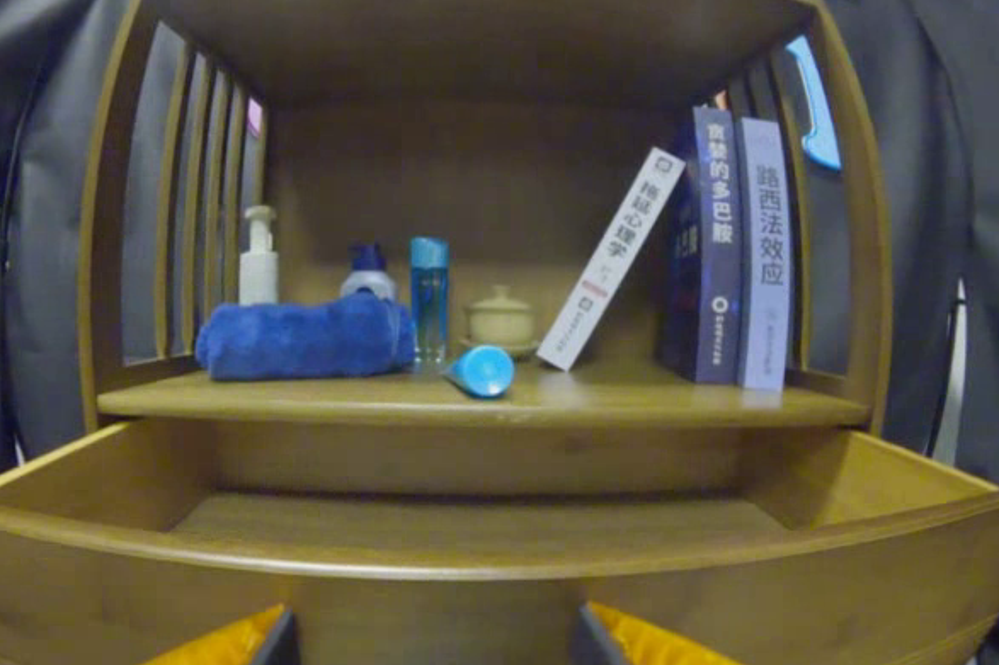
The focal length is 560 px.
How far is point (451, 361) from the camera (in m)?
0.55
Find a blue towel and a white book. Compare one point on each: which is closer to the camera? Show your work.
Blue towel: pixel (349, 335), depth ≈ 41.6 cm
White book: pixel (606, 267), depth ≈ 46.0 cm
Comparison: 41.6 < 46.0
Closer: blue towel
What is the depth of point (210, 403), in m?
0.32
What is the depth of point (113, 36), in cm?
54.8
